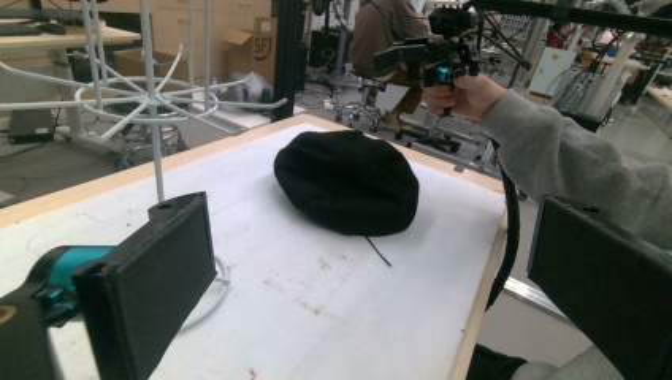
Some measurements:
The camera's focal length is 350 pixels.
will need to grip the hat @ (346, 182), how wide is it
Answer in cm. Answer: To fit around the hat @ (346, 182), the fingers should spread 23cm.
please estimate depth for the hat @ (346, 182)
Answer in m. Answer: Measured from the camera, the hat @ (346, 182) is 0.52m away.
